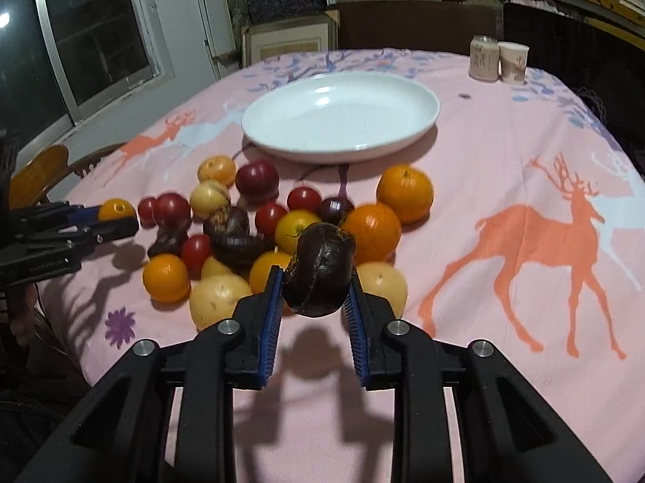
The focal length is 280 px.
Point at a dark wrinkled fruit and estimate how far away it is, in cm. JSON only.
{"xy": [318, 272], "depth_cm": 9.5}
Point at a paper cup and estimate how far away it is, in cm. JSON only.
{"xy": [513, 54], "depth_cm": 40.6}
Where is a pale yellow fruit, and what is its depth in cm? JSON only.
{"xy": [382, 280], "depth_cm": 14.8}
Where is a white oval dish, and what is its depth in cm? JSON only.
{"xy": [339, 116], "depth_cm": 38.0}
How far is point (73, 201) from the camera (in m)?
0.327
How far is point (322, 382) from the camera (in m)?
0.132
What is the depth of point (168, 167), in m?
0.352
